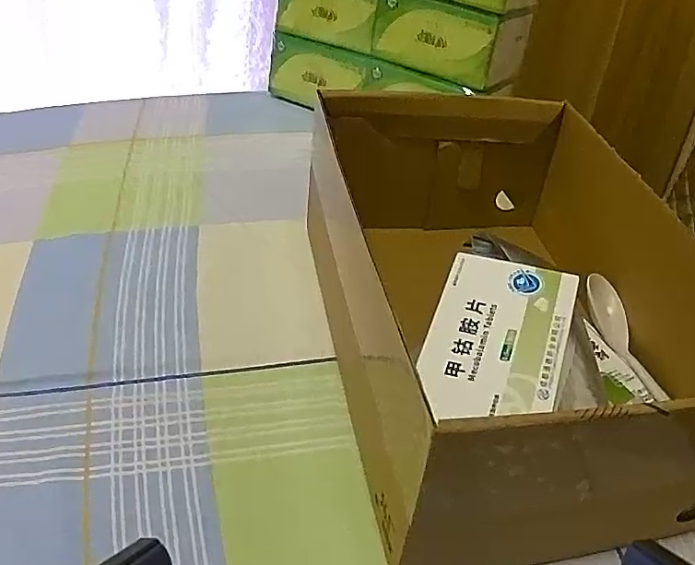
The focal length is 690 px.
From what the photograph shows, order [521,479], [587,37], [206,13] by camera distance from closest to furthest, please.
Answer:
[521,479] < [587,37] < [206,13]

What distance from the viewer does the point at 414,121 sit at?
1.728 feet

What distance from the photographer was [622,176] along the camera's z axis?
46.6 centimetres

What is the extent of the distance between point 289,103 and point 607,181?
16.28 inches

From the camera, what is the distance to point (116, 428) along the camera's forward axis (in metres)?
0.40

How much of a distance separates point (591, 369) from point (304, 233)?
0.910 ft

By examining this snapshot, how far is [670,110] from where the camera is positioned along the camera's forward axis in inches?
37.92

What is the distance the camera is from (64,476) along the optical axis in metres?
0.37

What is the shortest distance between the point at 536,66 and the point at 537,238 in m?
0.38

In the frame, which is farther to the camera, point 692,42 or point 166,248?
point 692,42

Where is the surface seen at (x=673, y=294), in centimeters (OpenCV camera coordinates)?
(20.9, 0.3, 41.1)

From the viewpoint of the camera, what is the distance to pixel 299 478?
38.2 centimetres

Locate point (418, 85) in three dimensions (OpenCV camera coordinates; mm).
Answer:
(69, -200, 675)

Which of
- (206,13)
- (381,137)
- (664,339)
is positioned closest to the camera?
(664,339)

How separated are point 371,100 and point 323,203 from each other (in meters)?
0.10

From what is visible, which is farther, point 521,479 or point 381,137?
point 381,137

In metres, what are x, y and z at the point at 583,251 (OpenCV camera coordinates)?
(0.186, -0.028, 0.526)

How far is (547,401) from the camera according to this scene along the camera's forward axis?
31.1cm

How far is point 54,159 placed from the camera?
645mm

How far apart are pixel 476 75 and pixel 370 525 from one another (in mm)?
447

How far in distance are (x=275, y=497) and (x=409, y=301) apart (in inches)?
7.86

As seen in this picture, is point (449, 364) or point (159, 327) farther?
point (159, 327)

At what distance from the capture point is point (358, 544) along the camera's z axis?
350 mm
